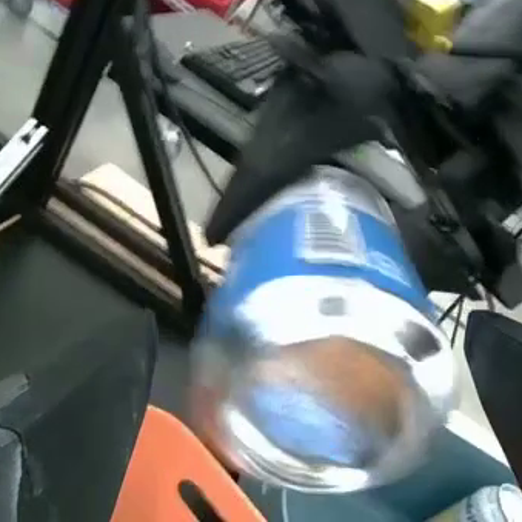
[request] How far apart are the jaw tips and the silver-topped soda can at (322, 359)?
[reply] 0.7 centimeters
